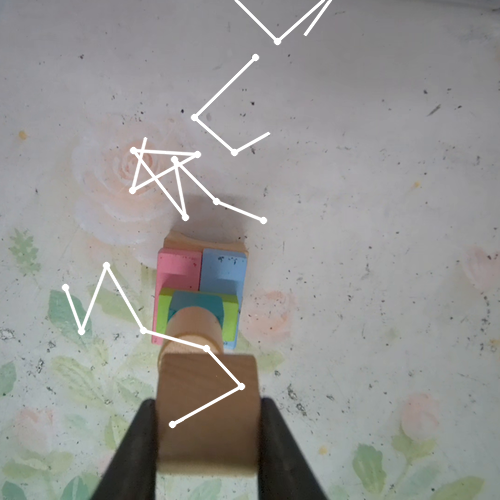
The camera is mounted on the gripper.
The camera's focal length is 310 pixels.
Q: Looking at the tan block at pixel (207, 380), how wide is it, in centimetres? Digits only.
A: 2.9
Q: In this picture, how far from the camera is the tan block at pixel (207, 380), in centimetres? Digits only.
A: 9.2
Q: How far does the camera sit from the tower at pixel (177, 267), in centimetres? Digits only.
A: 20.2
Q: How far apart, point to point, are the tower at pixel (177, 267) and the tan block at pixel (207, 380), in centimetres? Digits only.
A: 11.4
